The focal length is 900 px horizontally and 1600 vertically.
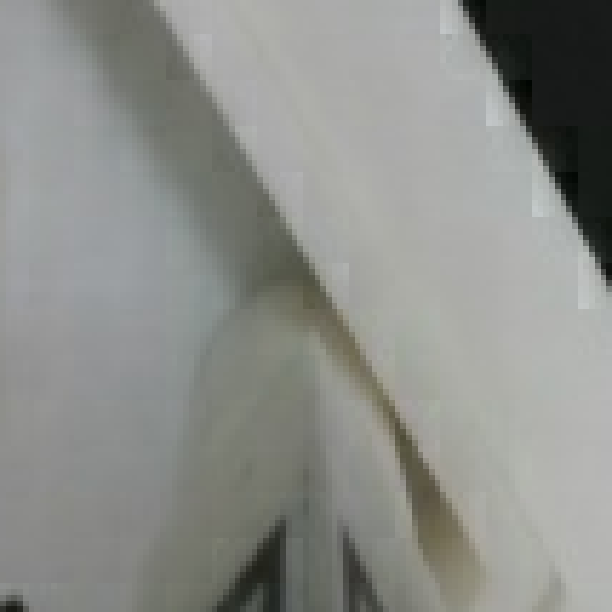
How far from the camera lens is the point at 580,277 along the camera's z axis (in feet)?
0.372

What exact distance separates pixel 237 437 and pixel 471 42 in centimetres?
4.0

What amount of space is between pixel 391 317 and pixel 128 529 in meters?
0.053

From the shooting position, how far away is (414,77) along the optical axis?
0.108 meters

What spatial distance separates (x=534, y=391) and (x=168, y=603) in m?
0.048

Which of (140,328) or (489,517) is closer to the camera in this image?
(489,517)

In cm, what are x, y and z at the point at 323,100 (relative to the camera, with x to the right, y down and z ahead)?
(0.2, -1.4, 10.8)

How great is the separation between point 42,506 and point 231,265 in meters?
0.036

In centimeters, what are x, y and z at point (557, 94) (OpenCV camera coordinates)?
(3.9, -1.9, 13.8)

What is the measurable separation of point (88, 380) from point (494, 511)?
63 mm

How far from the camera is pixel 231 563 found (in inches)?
3.81

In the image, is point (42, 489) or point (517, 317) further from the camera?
point (42, 489)

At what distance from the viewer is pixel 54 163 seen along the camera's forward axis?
5.30 inches

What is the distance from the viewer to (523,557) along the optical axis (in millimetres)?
120

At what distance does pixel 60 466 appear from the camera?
0.143 meters

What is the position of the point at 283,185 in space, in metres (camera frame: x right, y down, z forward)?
(-0.003, -0.008, 0.110)

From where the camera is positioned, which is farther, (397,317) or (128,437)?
(128,437)

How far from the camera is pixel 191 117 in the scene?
0.439 feet

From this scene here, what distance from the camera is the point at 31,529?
0.145 m

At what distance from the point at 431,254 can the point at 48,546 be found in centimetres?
6.9

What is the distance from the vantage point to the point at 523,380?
0.379ft
